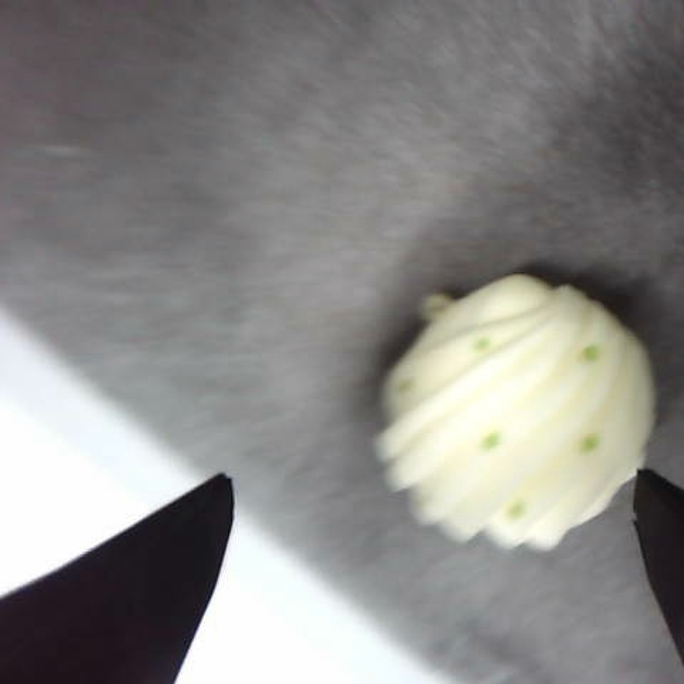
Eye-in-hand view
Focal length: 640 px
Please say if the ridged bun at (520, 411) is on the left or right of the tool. right
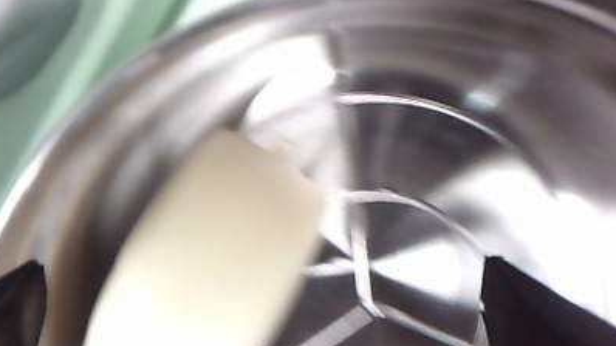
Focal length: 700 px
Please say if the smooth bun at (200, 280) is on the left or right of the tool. left
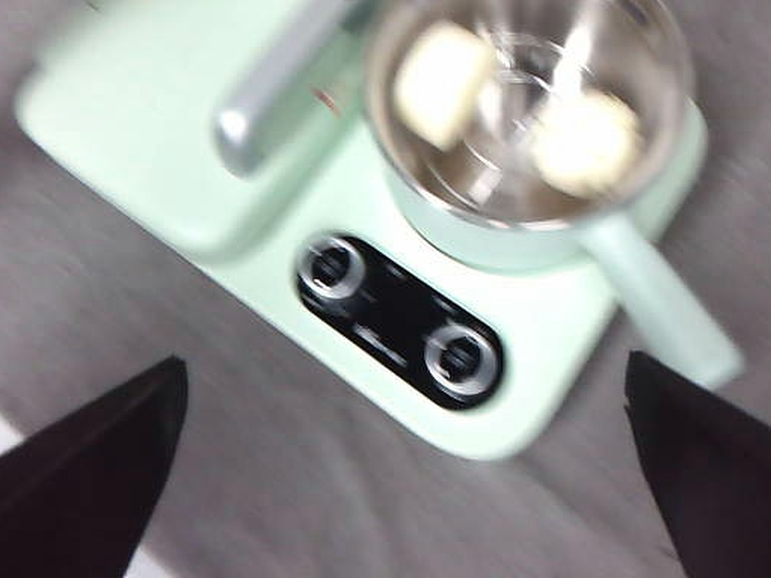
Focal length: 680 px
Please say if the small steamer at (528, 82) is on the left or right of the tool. right
